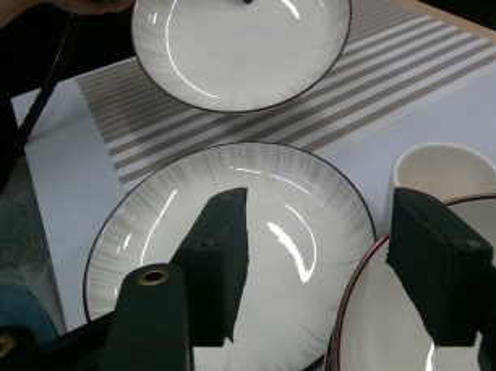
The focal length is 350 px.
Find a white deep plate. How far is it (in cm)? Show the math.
Position in the image: (235, 55)
Edges: (138, 55), (337, 55)
Size in the image = 337 - 138 = 199 px
Real size ≈ 16.3 cm
Depth = focal length · real size / size in the image = 350 · 16.3 / 199 = 28.7 cm
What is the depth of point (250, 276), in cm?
23.7
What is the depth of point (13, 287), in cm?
28.6
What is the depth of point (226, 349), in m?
0.207
